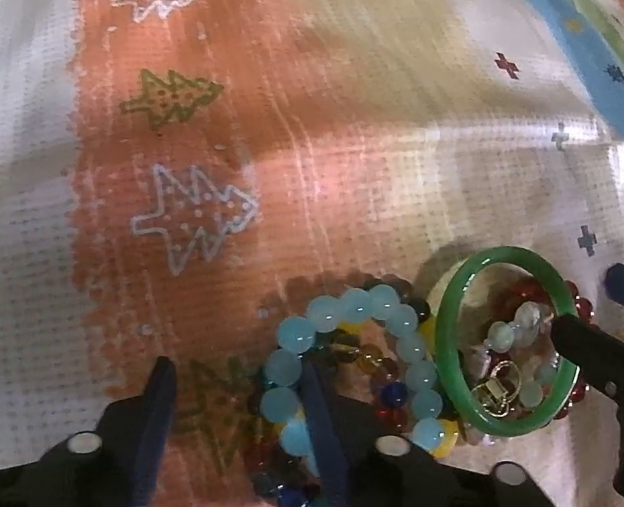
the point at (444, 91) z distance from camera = 17.9 centimeters
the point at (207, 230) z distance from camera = 13.4 centimeters
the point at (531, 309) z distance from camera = 14.8 centimeters
